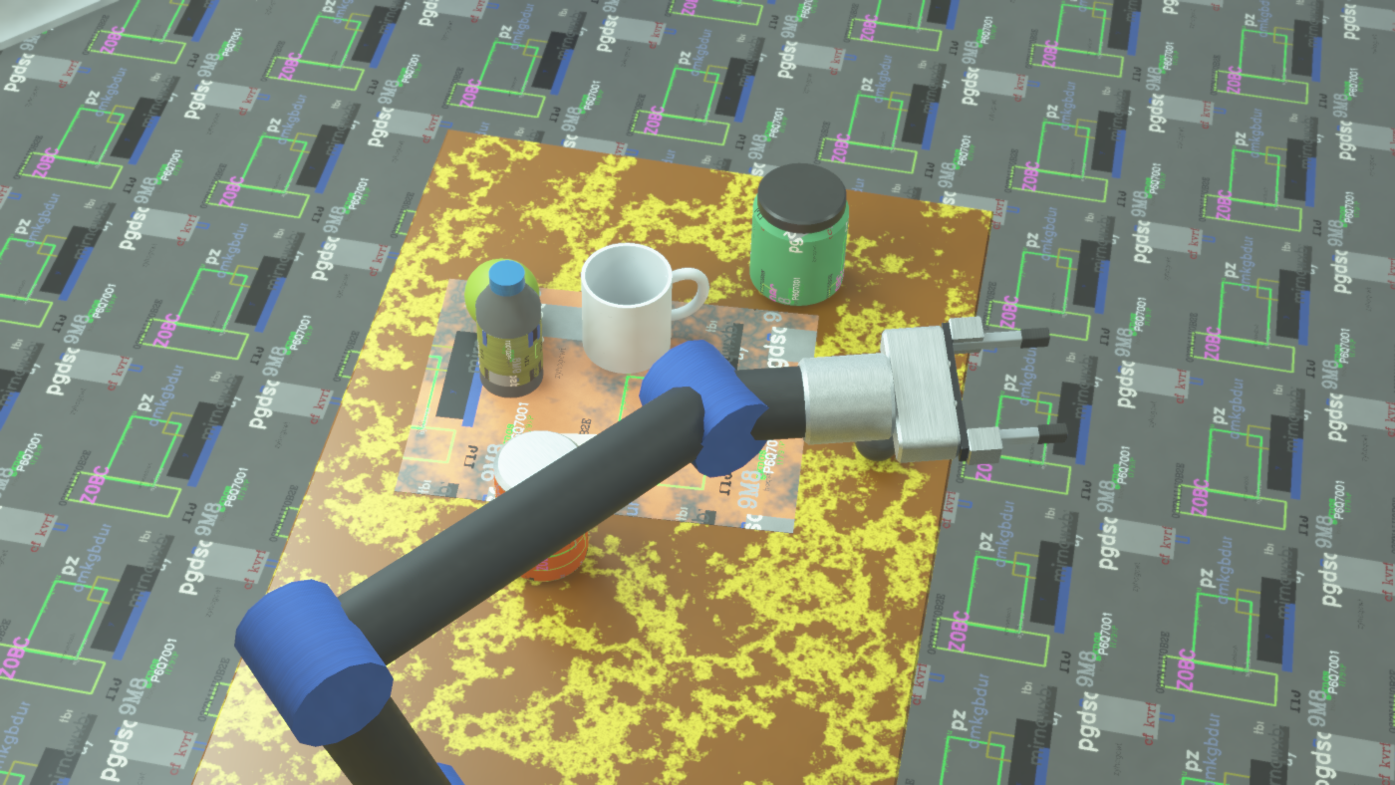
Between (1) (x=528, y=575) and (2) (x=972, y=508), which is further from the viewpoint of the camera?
(2) (x=972, y=508)

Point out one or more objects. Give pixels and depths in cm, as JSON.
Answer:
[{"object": "bottle", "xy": [509, 333], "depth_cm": 212.6}]

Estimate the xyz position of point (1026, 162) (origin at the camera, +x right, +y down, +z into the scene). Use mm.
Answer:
(481, -336, 3691)

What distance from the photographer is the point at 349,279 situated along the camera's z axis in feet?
11.49

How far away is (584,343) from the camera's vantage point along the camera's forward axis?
2219 millimetres

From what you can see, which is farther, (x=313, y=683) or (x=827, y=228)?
(x=827, y=228)

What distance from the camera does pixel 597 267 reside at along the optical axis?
2202 millimetres

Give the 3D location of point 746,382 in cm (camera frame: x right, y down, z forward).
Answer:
(3.6, -0.8, 183.6)

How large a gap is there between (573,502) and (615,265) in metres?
0.55

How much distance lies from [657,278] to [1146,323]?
1.43 meters

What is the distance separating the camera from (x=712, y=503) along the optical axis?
2.11m

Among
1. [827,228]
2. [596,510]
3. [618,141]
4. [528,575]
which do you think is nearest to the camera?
[596,510]

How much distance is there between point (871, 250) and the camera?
7.609ft

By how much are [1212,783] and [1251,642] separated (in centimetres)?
22.1

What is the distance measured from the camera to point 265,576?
3.15m

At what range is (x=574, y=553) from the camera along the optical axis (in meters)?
2.04

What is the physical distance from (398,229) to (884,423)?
1839 millimetres

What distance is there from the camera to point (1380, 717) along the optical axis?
304.6cm
